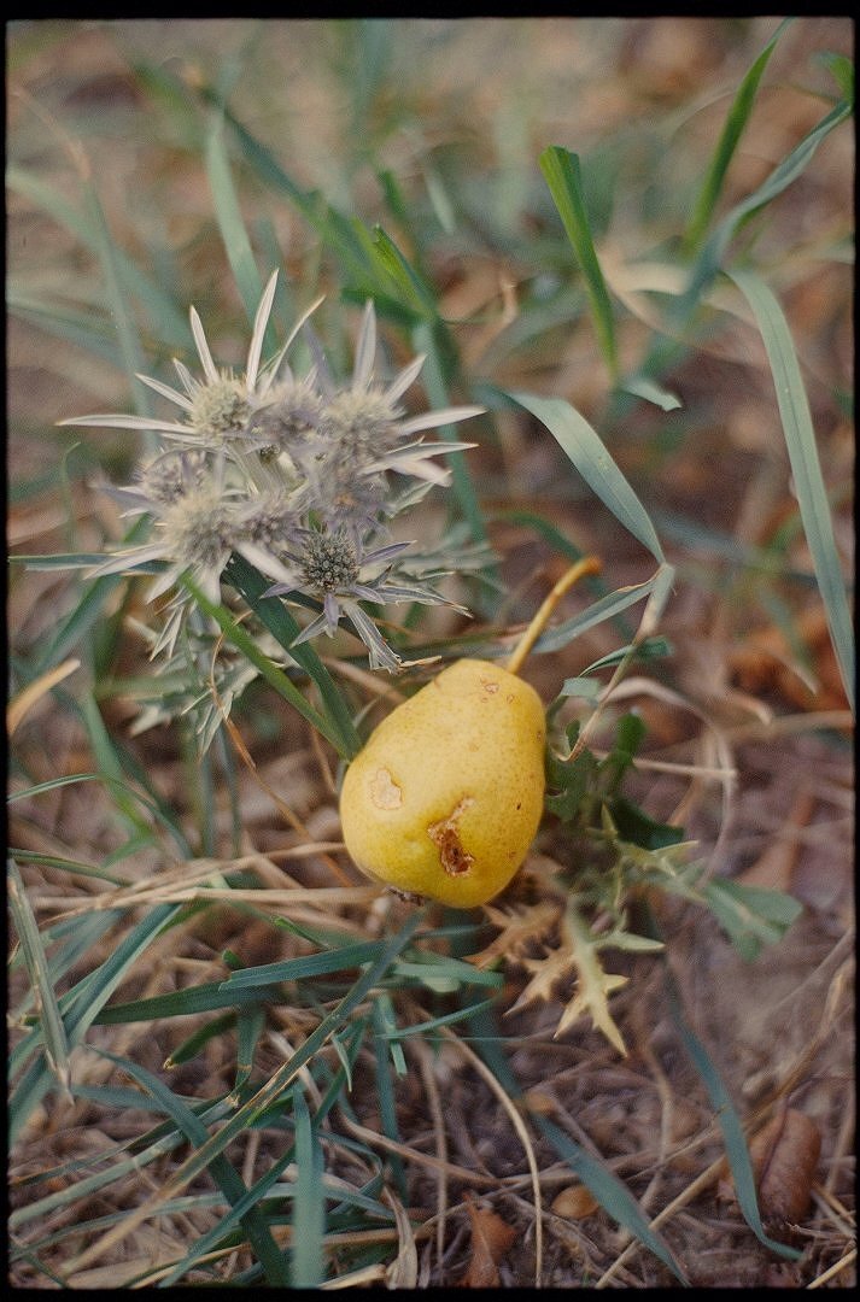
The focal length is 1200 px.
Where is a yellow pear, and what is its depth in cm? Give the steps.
Location: (450, 786)
Endpoints: (403, 889), (504, 669)
Apparent span = √((504 − 403)² + (889 − 669)²) = 242 px
Actual span ≈ 5.0 cm
Distance from the camera = focal length × actual span / apparent span = 1200 × 5.0 / 242 = 24.8 cm
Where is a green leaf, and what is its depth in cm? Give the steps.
Location: (215, 1167)
Endpoints: (106, 1050), (288, 1284)
Apparent span = √((288 − 106)² + (1284 − 1050)²) = 296 px
Actual span ≈ 6.4 cm
Distance from the camera = focal length × actual span / apparent span = 1200 × 6.4 / 296 = 25.9 cm
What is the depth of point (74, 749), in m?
0.34
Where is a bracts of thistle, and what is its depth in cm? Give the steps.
Location: (288, 487)
Endpoints: (65, 421), (487, 550)
Apparent span = √((487 − 65)² + (550 − 421)²) = 441 px
Actual span ≈ 8.6 cm
Distance from the camera = focal length × actual span / apparent span = 1200 × 8.6 / 441 = 23.4 cm
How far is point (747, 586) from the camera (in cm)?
35.0
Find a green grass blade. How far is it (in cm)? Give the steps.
Location: (296, 1060)
Endpoints: (174, 1190), (421, 912)
Apparent span = √((421 − 174)² + (1190 − 912)²) = 372 px
Actual span ≈ 8.1 cm
Distance from the camera = focal length × actual span / apparent span = 1200 × 8.1 / 372 = 26.1 cm
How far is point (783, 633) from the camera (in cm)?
34.1
